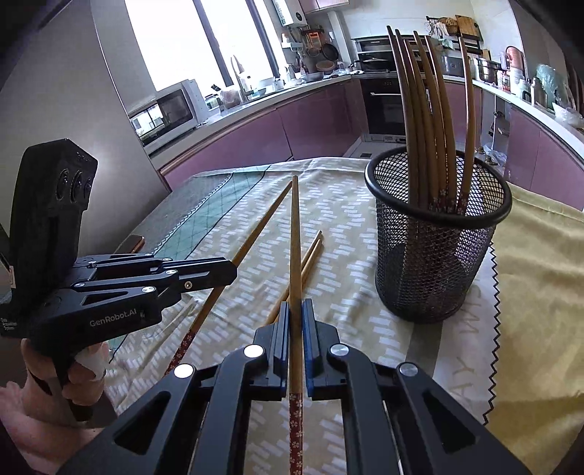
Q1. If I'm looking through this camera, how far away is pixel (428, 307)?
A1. Maybe 12.8 centimeters.

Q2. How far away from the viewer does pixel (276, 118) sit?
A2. The camera is 104.4 centimeters from pixel (276, 118).

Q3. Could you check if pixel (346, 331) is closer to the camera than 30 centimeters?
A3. yes

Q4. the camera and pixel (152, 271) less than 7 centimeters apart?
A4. no

